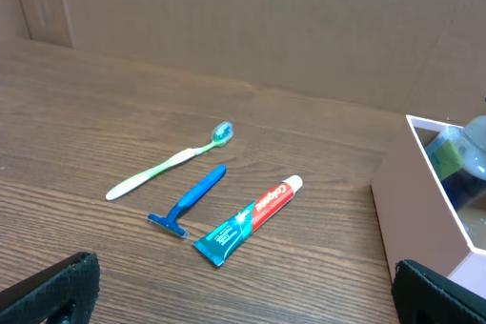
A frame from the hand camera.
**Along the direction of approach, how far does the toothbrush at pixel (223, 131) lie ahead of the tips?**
around 12.7 inches

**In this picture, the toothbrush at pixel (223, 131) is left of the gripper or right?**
left

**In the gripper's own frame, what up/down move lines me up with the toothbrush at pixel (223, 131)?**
2.9 inches down

